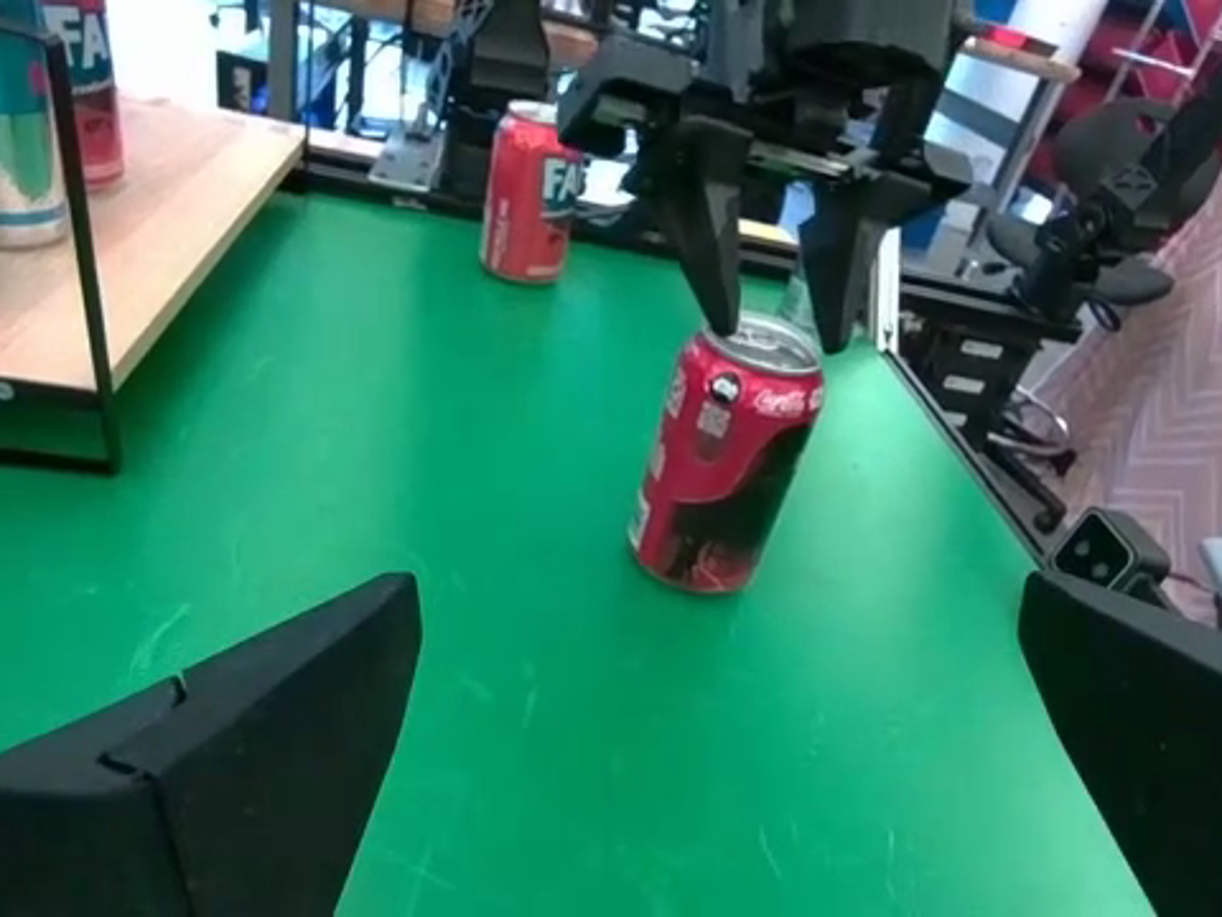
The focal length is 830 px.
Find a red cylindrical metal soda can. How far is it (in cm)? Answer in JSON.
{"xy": [744, 396], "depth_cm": 33.7}
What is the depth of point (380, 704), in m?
0.09
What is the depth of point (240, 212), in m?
0.52
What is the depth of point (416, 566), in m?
0.36
